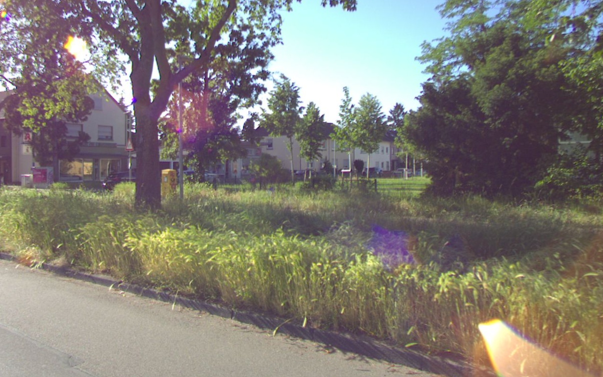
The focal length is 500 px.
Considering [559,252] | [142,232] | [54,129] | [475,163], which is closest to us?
[559,252]

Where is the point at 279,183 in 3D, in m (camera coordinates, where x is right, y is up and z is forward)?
(-0.92, 0.19, 20.12)

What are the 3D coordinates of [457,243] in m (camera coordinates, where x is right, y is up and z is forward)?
(1.90, -0.65, 6.67)

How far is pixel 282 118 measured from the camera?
32.6 metres

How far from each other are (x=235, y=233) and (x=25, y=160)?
136ft

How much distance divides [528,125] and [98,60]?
15149mm

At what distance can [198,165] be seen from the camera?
22251mm

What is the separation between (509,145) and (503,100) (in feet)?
4.09

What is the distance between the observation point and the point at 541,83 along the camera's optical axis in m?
14.6

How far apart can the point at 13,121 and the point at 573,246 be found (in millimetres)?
38553

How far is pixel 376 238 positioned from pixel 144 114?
19.8 feet

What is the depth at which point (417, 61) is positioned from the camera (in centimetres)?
3152

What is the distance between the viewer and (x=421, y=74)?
1247 inches

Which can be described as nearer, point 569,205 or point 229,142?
point 569,205

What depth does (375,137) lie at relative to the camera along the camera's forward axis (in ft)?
133

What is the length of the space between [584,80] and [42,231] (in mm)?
13086

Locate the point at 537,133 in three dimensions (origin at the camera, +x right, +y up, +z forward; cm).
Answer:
(672, 156, 1560)

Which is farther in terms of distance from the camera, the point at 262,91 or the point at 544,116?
the point at 262,91

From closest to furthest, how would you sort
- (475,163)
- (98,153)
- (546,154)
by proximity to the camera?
(546,154) → (475,163) → (98,153)

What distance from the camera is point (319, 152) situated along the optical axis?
38171 mm

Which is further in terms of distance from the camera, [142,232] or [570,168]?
[570,168]

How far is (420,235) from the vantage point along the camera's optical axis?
752 centimetres

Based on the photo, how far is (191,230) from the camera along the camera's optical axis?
8306 mm
